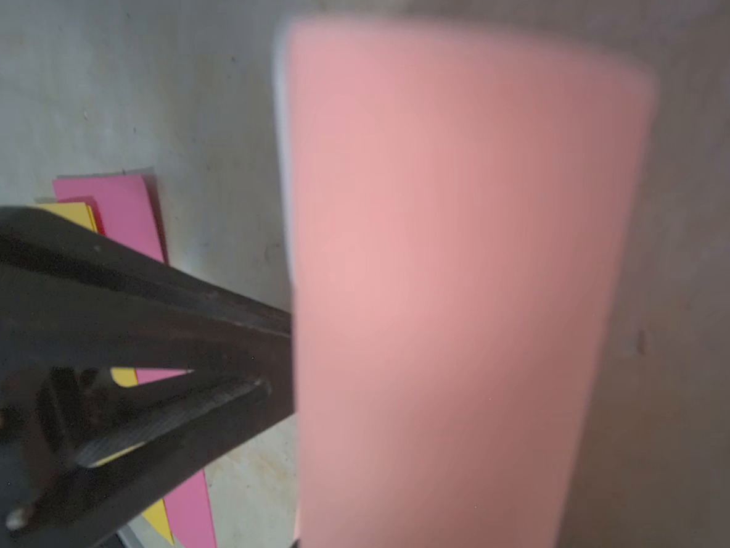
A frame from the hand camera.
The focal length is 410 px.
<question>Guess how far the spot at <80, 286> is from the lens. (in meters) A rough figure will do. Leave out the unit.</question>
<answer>0.08</answer>
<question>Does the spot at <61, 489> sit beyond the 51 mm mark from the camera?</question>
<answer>Yes.</answer>
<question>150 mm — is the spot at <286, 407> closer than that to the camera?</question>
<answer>Yes.</answer>
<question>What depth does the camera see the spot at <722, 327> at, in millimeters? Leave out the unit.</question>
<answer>55</answer>
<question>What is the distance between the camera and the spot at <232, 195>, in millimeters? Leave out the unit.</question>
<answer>142</answer>
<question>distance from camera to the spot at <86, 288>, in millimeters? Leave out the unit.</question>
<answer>82</answer>
